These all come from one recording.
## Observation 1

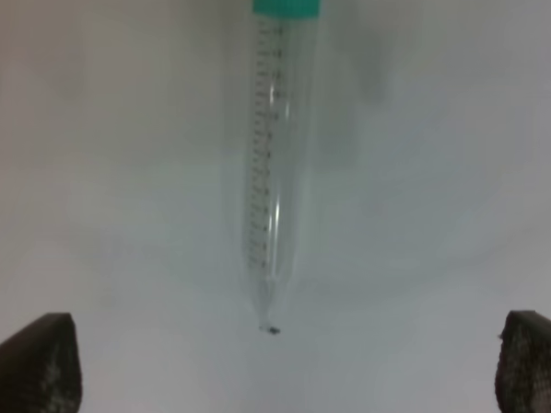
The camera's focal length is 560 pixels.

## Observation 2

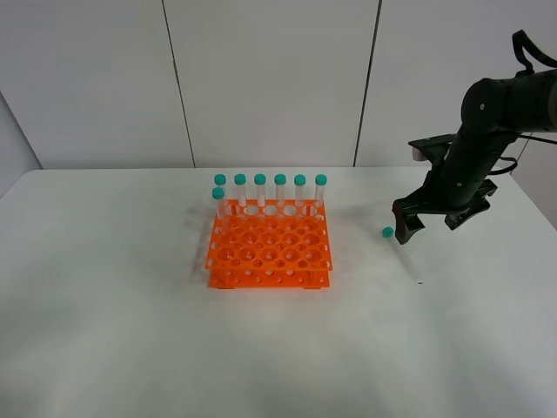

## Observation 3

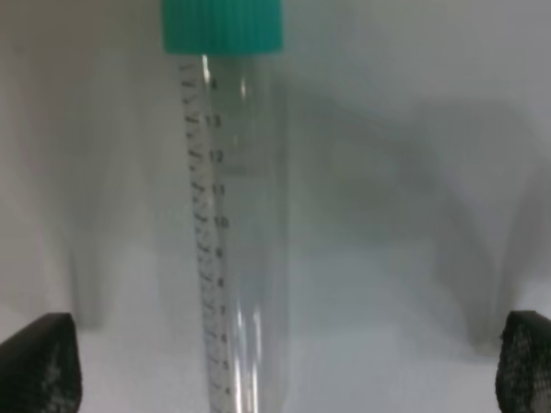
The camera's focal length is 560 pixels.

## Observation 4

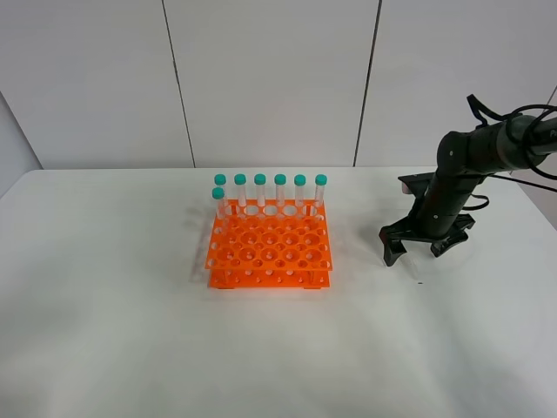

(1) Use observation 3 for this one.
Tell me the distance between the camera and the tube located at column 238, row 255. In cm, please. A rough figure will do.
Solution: 12 centimetres
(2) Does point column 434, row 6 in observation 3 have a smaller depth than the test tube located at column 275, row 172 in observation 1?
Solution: yes
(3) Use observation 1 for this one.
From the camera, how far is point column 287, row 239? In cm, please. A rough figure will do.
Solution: 21 centimetres
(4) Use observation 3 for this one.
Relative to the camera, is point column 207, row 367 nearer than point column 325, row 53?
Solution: no
